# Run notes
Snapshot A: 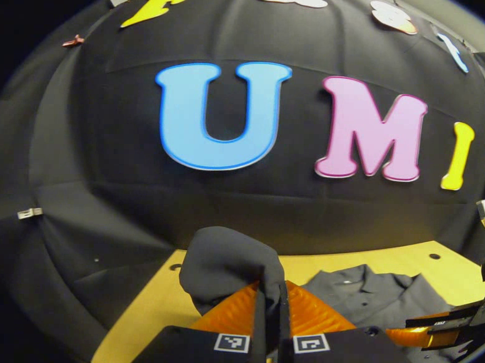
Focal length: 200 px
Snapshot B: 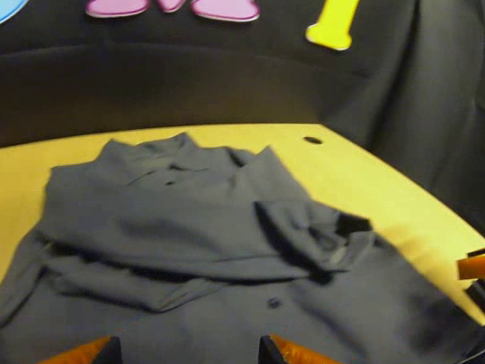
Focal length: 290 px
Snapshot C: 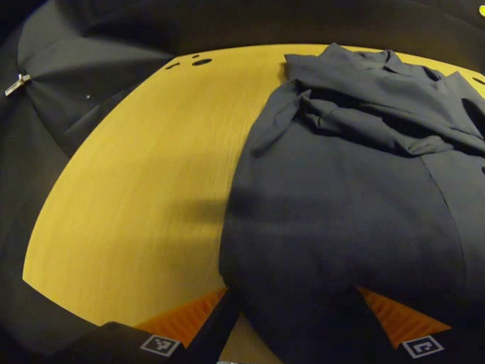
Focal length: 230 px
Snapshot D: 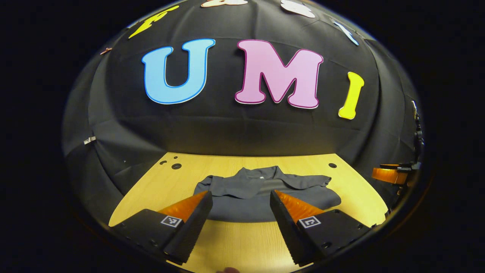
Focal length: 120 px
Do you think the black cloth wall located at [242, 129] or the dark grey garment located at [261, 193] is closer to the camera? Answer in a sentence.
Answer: Checking the black cloth wall located at [242, 129] against the dark grey garment located at [261, 193], the one with less depth is the dark grey garment.
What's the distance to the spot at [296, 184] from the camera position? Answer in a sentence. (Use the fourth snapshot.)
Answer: The z-distance from the camera to the spot at [296, 184] is 41.0 centimetres.
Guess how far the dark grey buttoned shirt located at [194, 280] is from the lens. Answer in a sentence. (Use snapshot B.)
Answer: The distance from the camera to the dark grey buttoned shirt located at [194, 280] is 24.6 centimetres.
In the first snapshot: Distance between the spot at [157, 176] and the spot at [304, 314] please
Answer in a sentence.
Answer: The distance from the spot at [157, 176] to the spot at [304, 314] is 50.9 centimetres.
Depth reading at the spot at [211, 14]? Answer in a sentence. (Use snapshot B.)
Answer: From the lens, the spot at [211, 14] is about 50.6 centimetres away.
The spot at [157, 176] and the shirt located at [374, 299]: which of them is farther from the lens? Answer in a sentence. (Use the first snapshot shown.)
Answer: Of the spot at [157, 176] and the shirt located at [374, 299], the one sitting further away is the spot at [157, 176].
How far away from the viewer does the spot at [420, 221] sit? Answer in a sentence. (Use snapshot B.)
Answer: The z-distance from the camera to the spot at [420, 221] is 47.9 centimetres.
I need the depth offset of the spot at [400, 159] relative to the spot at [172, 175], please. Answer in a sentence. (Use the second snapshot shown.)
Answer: The front-to-back separation from the spot at [172, 175] back to the spot at [400, 159] is 25.8 centimetres.
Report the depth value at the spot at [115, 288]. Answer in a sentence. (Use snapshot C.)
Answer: Relative to the camera, the spot at [115, 288] sits at a depth of 15.6 centimetres.
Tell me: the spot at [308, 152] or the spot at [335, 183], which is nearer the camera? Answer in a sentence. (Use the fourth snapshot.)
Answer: Weighing the spot at [308, 152] against the spot at [335, 183] for camera distance, the nearer is the spot at [335, 183].
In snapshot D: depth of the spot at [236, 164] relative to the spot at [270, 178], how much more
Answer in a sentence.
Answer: The additional distance from the camera to the spot at [236, 164], beyond the spot at [270, 178], is 11.5 centimetres.
